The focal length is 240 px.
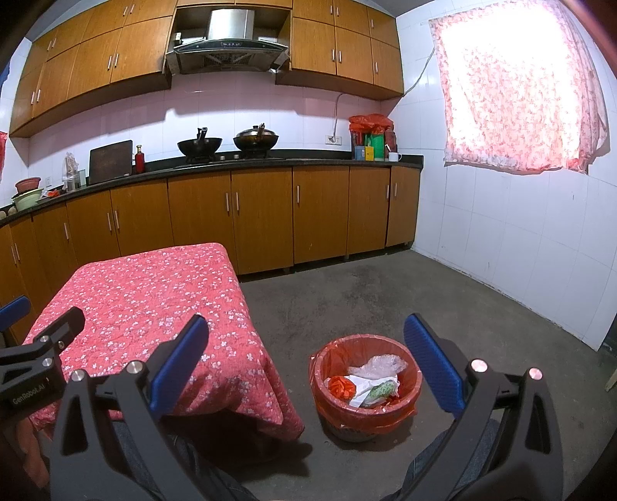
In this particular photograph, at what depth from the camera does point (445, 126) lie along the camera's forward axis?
144.1 centimetres

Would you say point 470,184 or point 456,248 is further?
point 456,248

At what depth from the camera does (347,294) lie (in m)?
1.394

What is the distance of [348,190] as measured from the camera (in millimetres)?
1593

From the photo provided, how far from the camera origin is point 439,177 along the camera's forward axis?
1.638m

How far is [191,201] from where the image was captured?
1218 millimetres

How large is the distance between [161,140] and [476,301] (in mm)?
2524

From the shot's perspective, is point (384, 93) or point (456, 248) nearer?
point (456, 248)

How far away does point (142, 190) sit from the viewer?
3.516ft

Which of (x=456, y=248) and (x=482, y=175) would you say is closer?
(x=482, y=175)

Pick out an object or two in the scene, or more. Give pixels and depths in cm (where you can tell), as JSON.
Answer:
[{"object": "clear plastic wrapper", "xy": [380, 364]}, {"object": "trash bin", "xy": [364, 382], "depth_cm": 55.8}]

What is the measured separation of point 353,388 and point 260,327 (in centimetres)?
69.0

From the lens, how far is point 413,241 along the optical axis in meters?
2.038

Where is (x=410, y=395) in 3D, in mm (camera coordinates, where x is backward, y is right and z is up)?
(-435, 239, -334)

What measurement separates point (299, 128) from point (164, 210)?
131.9 cm

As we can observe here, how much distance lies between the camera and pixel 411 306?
1.234 metres

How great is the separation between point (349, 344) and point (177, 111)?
6.411ft

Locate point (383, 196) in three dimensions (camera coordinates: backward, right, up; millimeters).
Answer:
(-1727, 592, 426)
